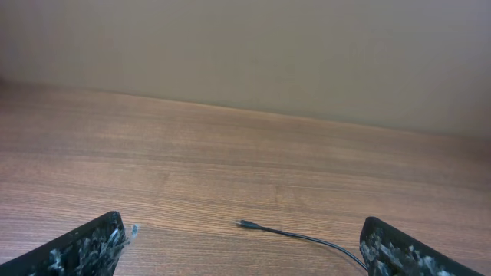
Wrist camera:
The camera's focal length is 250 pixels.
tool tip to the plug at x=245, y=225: 227 millimetres.
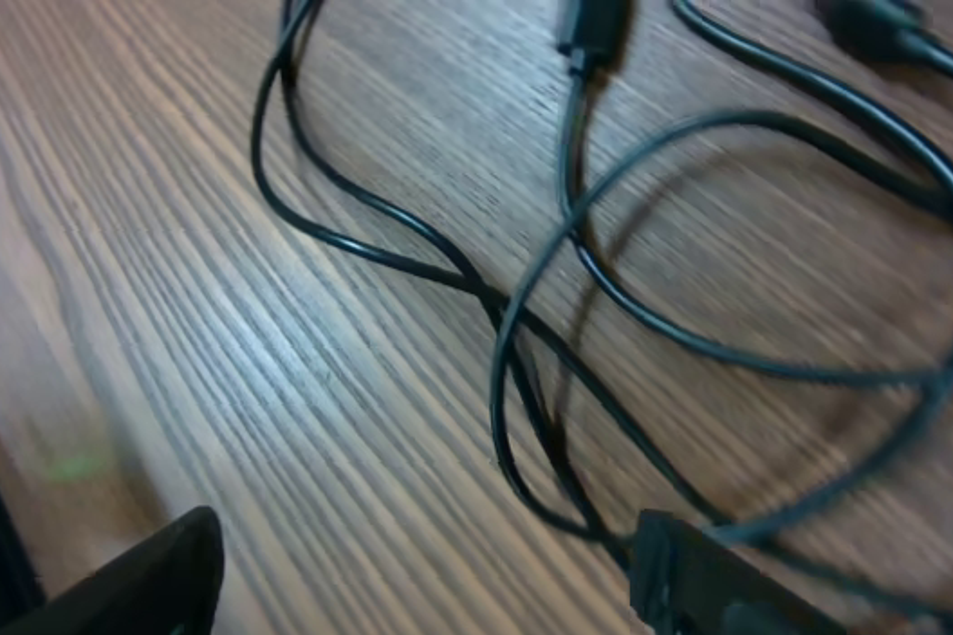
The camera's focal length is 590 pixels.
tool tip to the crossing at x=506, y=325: 60 millimetres.
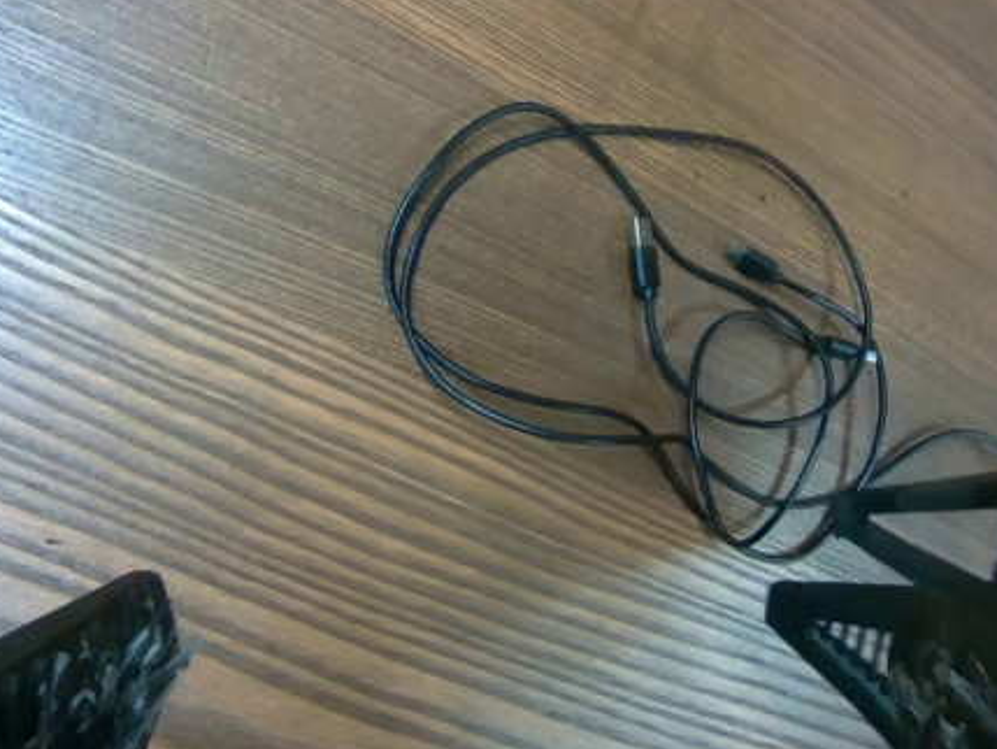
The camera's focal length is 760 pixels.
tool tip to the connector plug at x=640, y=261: 232 millimetres.
